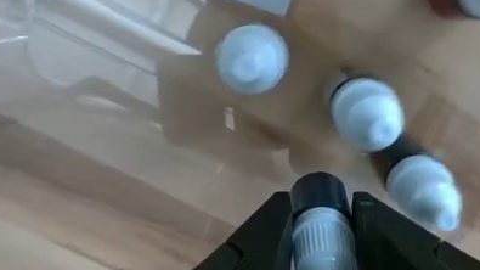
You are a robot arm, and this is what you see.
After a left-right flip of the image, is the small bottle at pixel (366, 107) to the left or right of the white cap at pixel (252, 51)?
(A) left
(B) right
(A)
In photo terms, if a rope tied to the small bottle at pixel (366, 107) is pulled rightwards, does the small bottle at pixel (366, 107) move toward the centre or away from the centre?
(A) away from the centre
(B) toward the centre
(A)
